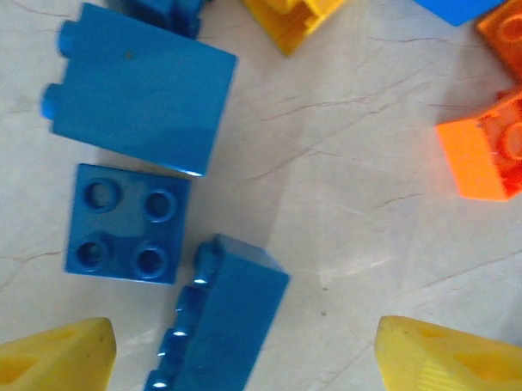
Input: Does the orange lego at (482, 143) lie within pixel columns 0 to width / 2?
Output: no
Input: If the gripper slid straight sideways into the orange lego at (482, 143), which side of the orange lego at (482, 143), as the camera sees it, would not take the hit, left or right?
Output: right
